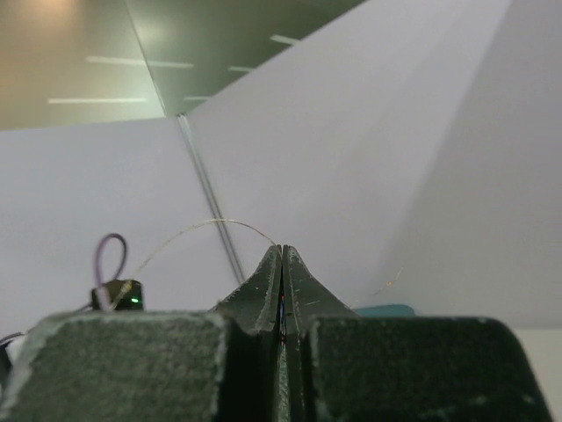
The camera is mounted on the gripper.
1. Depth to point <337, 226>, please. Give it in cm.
About 110.9cm.
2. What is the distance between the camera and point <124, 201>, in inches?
The camera is 44.0in from point <124, 201>.
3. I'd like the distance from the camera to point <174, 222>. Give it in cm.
Roughly 124.3cm.
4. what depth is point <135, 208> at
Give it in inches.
Depth: 44.9in.
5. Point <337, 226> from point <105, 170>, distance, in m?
Best guess: 0.762m.
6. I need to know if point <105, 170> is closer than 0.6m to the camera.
no
